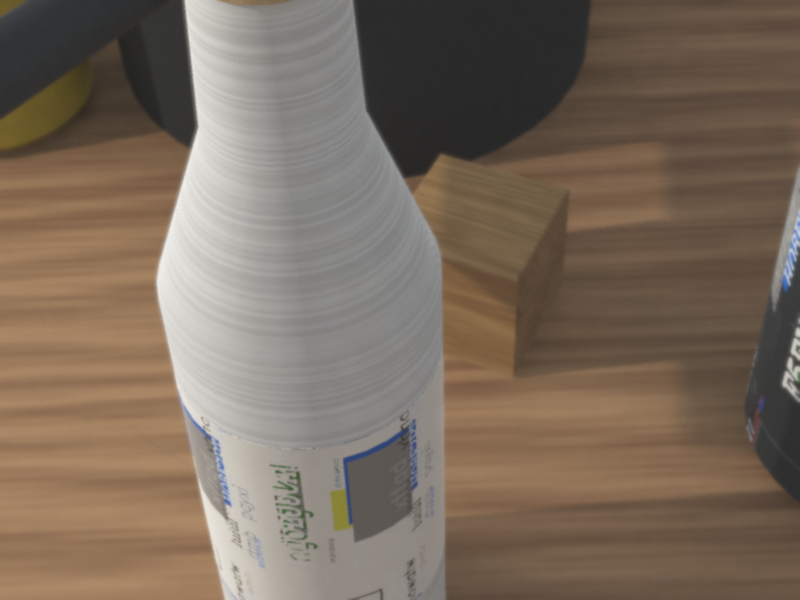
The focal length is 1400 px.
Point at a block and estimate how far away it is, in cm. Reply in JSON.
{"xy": [494, 258], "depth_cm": 42.7}
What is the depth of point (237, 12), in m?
0.23
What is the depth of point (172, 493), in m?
0.42
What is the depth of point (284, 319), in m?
0.27
